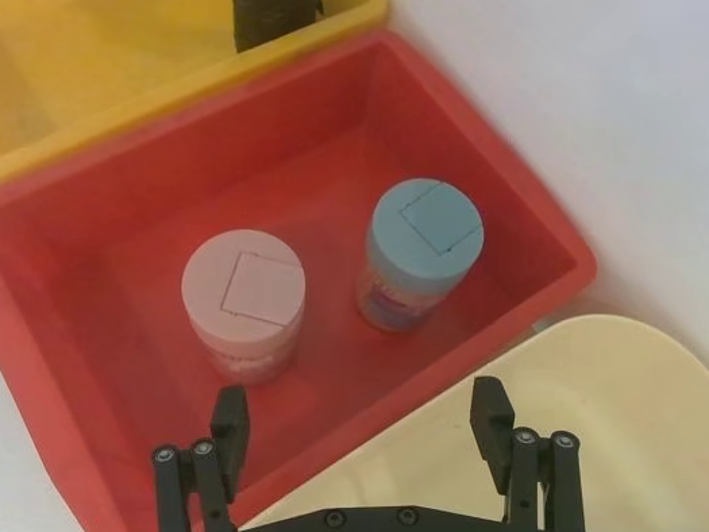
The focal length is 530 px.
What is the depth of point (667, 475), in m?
0.268
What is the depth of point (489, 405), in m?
0.157
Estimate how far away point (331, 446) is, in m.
0.200
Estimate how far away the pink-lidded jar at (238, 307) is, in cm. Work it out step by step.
True size ≈ 4.5 cm
Edge pixels: (185, 307), (303, 307)
Size in the image = 303 - 185 = 118 px
Distance = focal length * true size / size in the image = 530 * 4.5 / 118 = 20.2 cm
